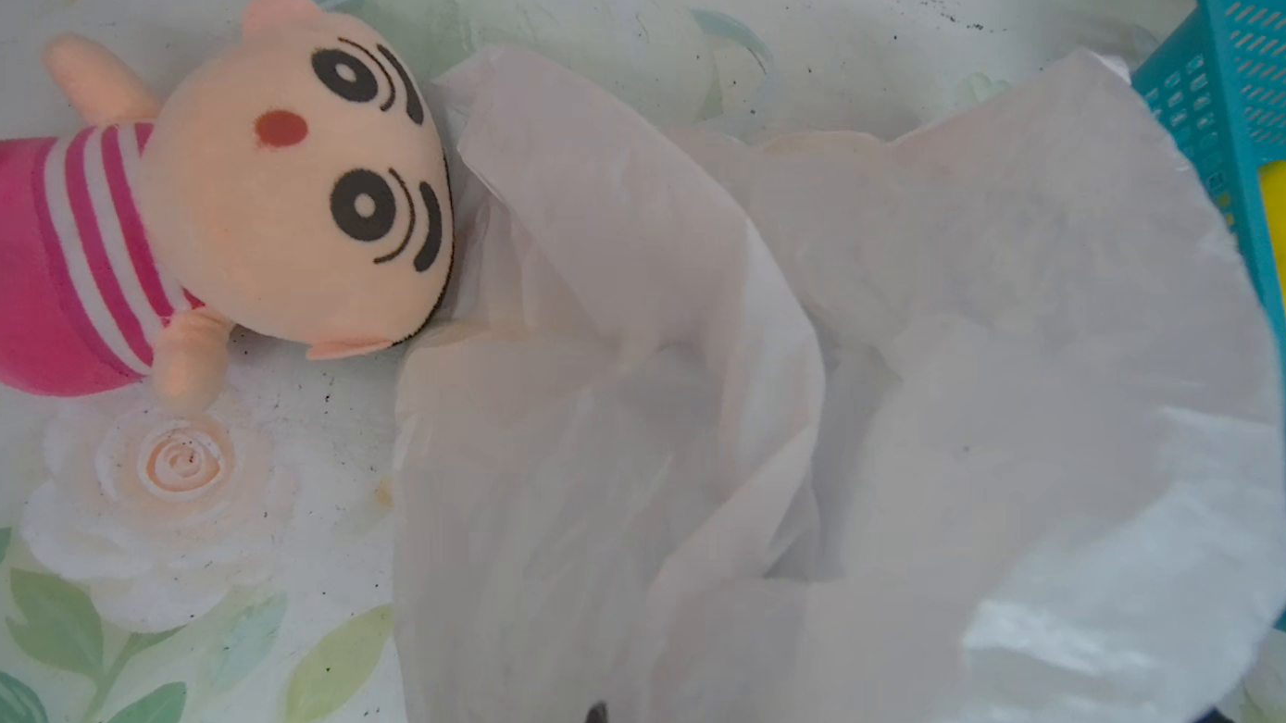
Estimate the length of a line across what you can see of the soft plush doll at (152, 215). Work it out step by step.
Real span ≈ 12.3 cm
Edge pixels: (122, 63), (191, 411)
Span in the image = √((191 - 122)² + (411 - 63)²) = 355 px
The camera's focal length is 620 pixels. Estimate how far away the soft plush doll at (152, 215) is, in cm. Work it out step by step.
Depth = focal length · real span / span in the image = 620 · 12.3 / 355 = 21.5 cm
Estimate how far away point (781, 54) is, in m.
0.380
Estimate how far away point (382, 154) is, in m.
0.223
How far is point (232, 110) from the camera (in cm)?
20.3
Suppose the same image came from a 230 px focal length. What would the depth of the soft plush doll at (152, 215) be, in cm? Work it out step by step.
Depth = focal length · real span / span in the image = 230 · 12.3 / 355 = 8.0 cm
